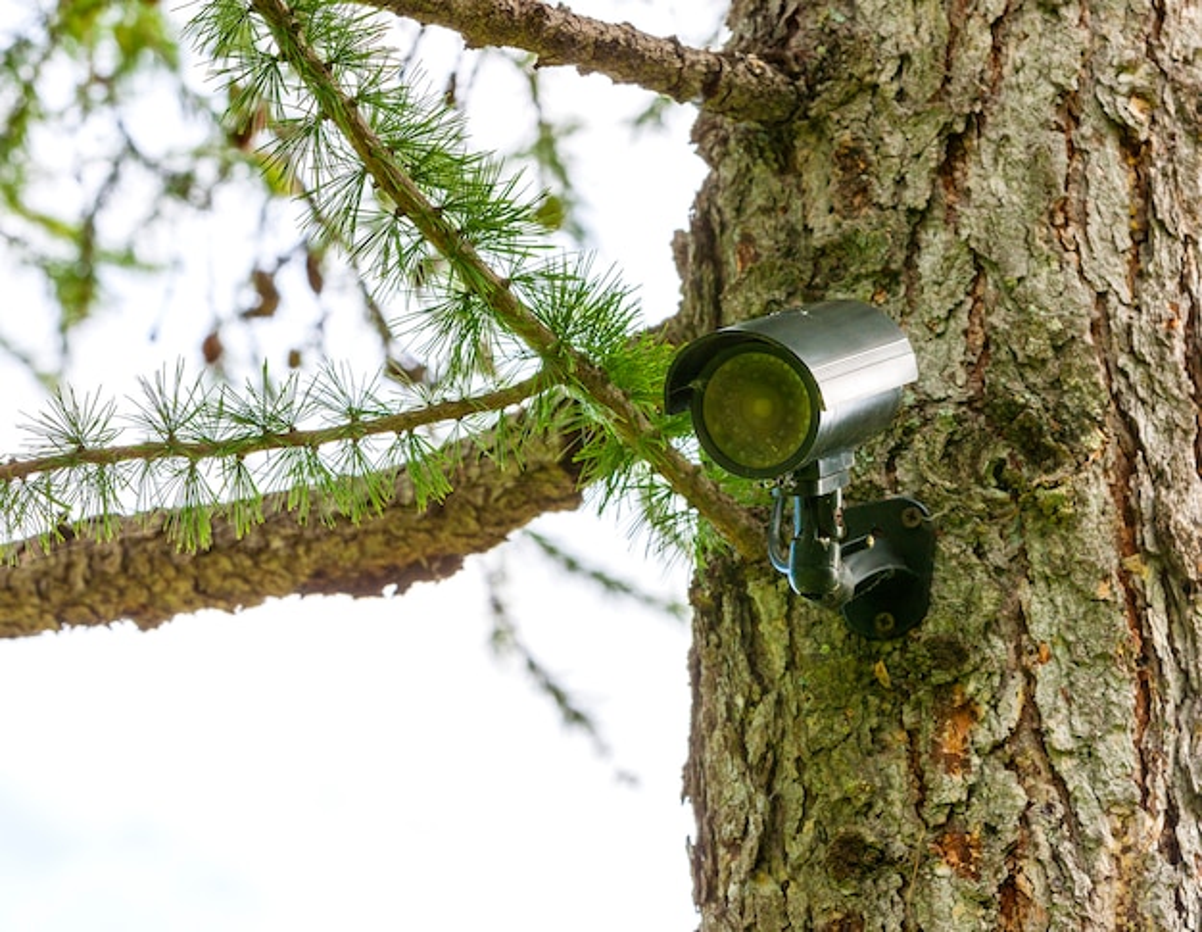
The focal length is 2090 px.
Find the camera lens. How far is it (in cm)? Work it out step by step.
Location: (755, 410)
Endpoints: (740, 352), (770, 469)
Size in pixels = √((770 - 740)² + (469 - 352)²) = 121 px
Physical size ≈ 5.3 cm
Depth = focal length · physical size / size in pixels = 2090 · 5.3 / 121 = 91.5 cm
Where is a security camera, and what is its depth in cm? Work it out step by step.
Location: (811, 450)
Endpoints: (757, 319), (899, 635)
Size in pixels = √((899 - 757)² + (635 - 319)²) = 346 px
Physical size ≈ 15.3 cm
Depth = focal length · physical size / size in pixels = 2090 · 15.3 / 346 = 92.4 cm
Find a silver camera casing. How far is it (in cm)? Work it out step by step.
Location: (824, 364)
Endpoints: (665, 387), (916, 366)
Size in pixels = √((916 - 665)² + (387 - 366)²) = 252 px
Physical size ≈ 11.1 cm
Depth = focal length · physical size / size in pixels = 2090 · 11.1 / 252 = 92.1 cm
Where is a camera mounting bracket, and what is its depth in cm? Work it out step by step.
Location: (857, 558)
Endpoints: (772, 512), (930, 596)
Size in pixels = √((930 - 772)² + (596 - 512)²) = 179 px
Physical size ≈ 8.7 cm
Depth = focal length · physical size / size in pixels = 2090 · 8.7 / 179 = 101.6 cm
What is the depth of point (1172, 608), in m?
1.018
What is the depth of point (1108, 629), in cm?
100.6
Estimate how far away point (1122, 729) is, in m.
0.989
